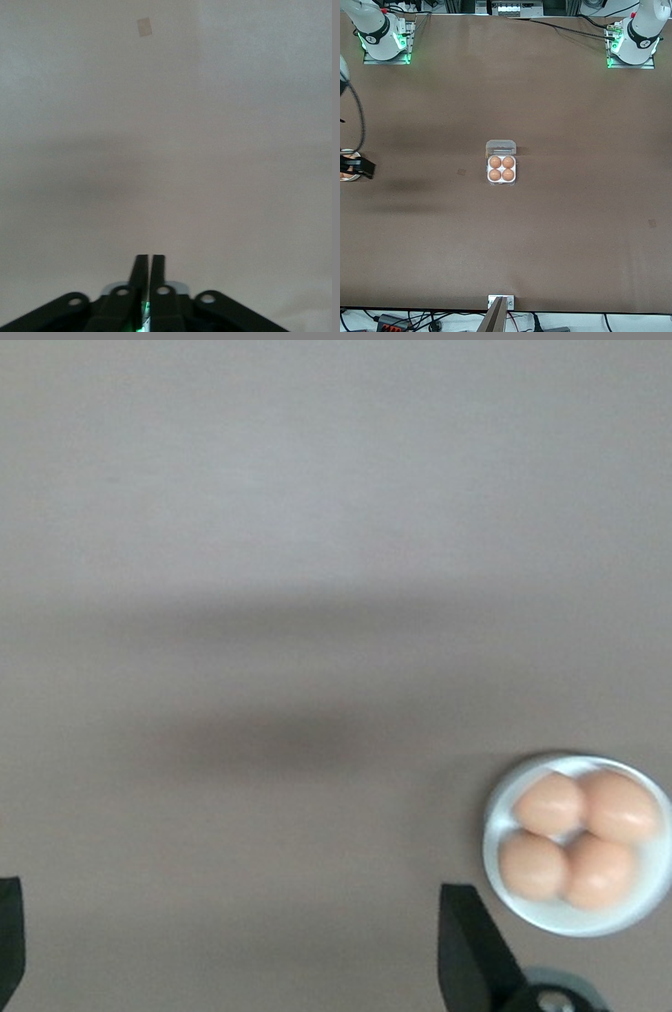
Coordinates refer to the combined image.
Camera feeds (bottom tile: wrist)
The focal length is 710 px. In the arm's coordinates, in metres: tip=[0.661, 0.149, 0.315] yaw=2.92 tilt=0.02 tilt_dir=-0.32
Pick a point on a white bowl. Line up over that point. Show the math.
White bowl: pixel (492, 843)
Going straight down, the gripper lands at: (273, 675)
Gap right in the picture ≈ 0.141 m
Gap up in the picture ≈ -0.108 m
Picture right, in the arm's axes = (cos(yaw), sin(yaw)) = (cos(2.92), sin(2.92)) = (-0.976, 0.220)
Picture up, in the arm's axes = (-sin(yaw), cos(yaw)) = (-0.220, -0.976)
Move = gap right × picture right + gap up × picture up = 0.141 × (-0.976, 0.220) + (-0.108) × (-0.220, -0.976) = (-0.114, 0.136) m
Goal = tip + move = (0.661, 0.149) + (-0.114, 0.136) = (0.547, 0.285) m
Length of the move = √((-0.114)² + 0.136²) = 0.177 m
Lined up before the move (within 0.02 m)? 0.177 ≥ 0.02, so no
